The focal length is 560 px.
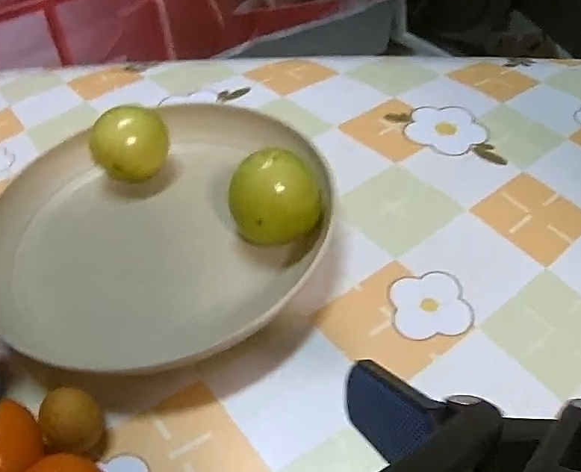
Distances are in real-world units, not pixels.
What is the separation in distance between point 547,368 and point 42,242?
0.900 feet

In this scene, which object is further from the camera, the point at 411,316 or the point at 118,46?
the point at 118,46

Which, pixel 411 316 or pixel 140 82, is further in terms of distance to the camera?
pixel 140 82

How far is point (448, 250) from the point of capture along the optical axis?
279mm

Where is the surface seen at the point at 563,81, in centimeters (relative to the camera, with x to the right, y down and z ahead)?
(22.0, -11.7, 39.0)

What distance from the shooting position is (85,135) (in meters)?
0.337

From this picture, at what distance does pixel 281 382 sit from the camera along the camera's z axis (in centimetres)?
23.4

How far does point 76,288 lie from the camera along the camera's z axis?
27.5cm

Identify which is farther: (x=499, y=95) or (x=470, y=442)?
(x=499, y=95)

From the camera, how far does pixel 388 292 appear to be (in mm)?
263

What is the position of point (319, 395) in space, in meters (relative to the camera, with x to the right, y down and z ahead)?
(0.014, 0.066, 0.229)

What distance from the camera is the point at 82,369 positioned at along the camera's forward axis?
210 millimetres

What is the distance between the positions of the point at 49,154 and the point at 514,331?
0.285m

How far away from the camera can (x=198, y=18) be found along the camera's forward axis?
38.57 inches

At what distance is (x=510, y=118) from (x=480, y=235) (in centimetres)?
11.9

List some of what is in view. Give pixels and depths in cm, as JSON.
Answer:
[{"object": "small brown fruit", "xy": [72, 420], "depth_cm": 20.0}, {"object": "beige plate", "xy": [139, 296], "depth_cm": 26.9}]

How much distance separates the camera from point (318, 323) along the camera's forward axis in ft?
0.837

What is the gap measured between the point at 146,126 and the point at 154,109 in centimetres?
4.3
